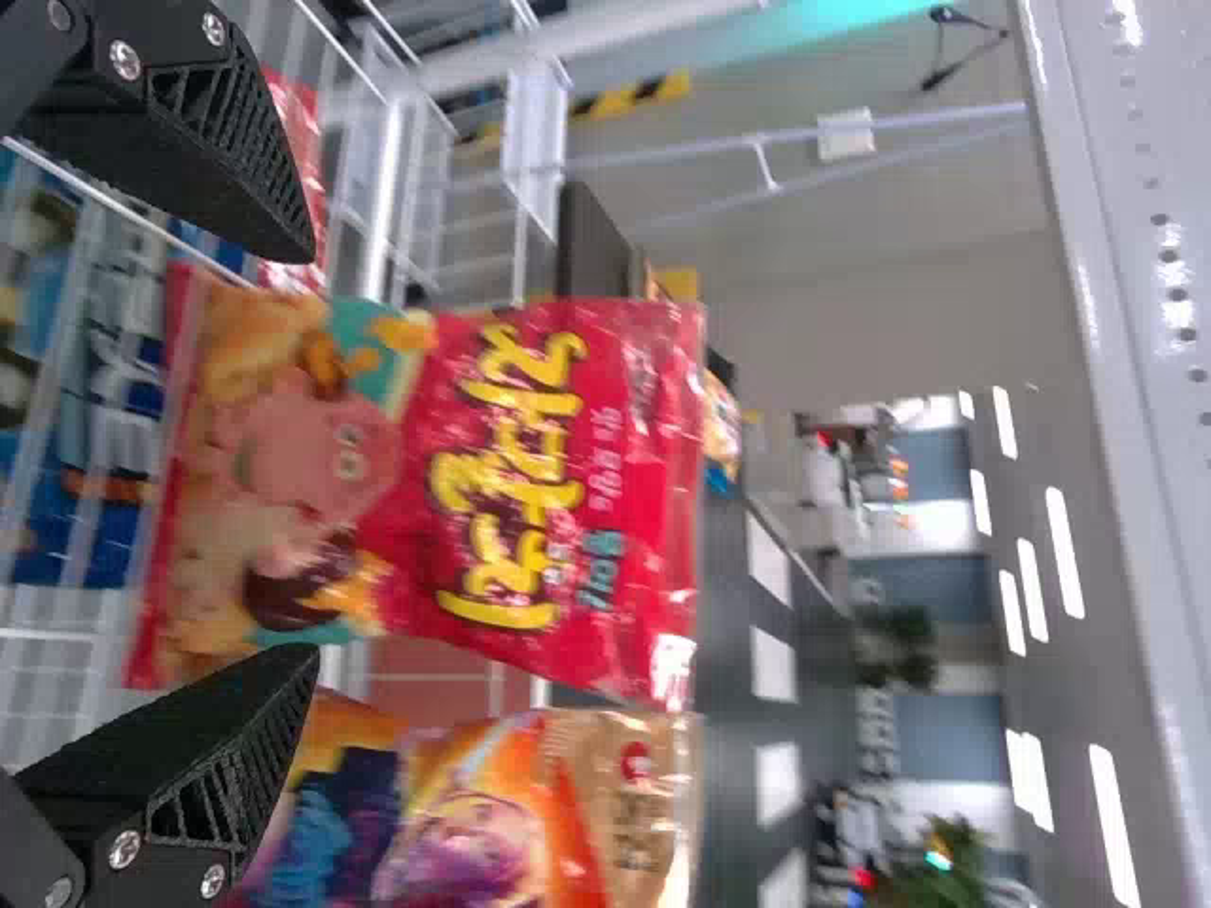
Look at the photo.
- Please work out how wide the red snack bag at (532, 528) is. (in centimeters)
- 12.2cm, roughly.
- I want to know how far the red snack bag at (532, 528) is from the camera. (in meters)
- Estimated at 0.281m.
